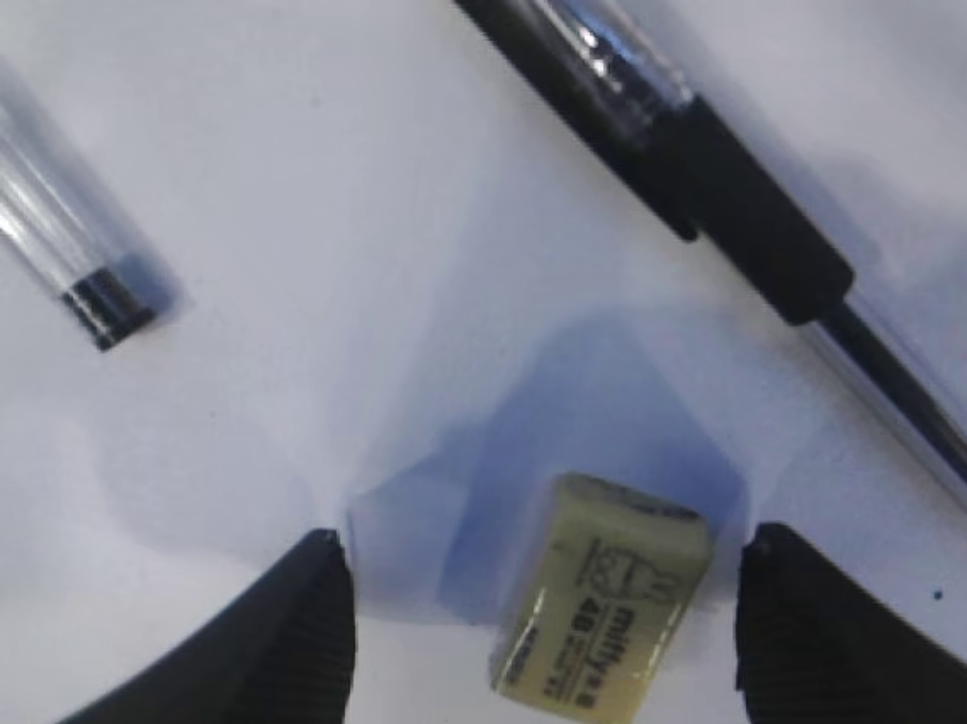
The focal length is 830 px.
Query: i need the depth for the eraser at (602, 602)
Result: 11.4 cm.
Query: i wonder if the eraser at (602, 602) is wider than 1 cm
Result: Yes.
